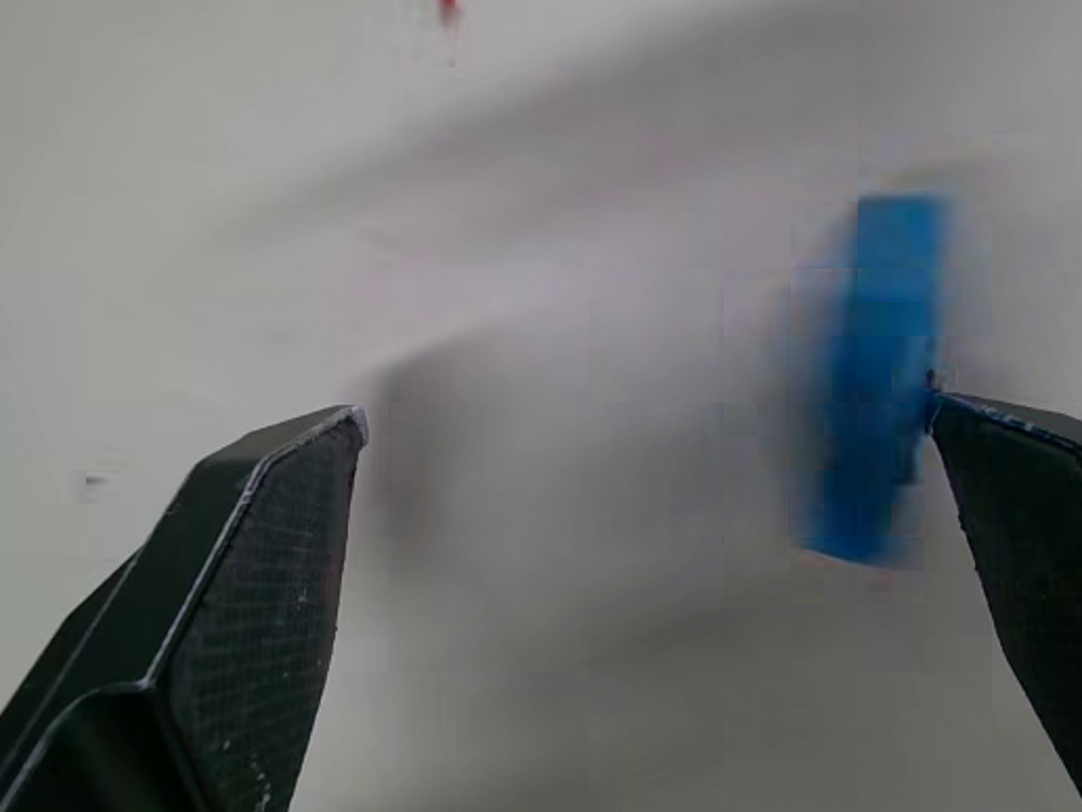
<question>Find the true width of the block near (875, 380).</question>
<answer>~14 mm.</answer>
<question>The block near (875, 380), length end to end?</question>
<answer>~49 mm.</answer>
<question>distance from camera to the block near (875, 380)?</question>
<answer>~105 mm.</answer>
